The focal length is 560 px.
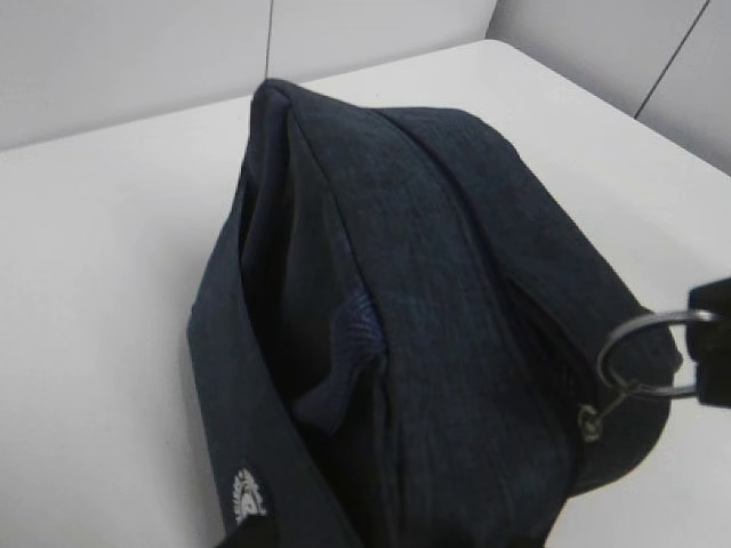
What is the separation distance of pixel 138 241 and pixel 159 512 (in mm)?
177

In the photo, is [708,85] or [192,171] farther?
[708,85]

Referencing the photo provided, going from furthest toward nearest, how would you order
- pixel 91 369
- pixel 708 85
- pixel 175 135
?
1. pixel 708 85
2. pixel 175 135
3. pixel 91 369

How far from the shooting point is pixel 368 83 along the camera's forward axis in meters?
0.565

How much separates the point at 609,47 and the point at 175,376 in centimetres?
63.6

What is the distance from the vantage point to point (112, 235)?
0.384 m

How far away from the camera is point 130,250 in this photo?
0.380 meters

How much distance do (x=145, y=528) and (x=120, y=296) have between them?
0.140 metres

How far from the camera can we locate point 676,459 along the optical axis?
372 millimetres

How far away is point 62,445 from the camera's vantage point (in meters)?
0.302

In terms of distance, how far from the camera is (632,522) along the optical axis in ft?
1.121

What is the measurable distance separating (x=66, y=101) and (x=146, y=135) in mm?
71

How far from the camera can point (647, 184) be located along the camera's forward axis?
55.5 centimetres

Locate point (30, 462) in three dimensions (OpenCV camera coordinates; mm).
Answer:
(-177, 106, 295)

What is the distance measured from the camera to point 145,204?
40.9 centimetres

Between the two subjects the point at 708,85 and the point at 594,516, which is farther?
the point at 708,85

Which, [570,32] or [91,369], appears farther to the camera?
[570,32]

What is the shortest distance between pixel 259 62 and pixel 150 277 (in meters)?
0.293

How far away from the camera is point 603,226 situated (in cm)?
50.3

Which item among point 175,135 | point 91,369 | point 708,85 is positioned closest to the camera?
point 91,369

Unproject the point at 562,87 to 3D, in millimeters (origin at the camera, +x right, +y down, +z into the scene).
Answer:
(215, -191, 627)

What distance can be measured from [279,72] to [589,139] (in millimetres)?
327

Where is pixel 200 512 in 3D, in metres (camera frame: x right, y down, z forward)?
(-0.089, 0.134, 0.299)
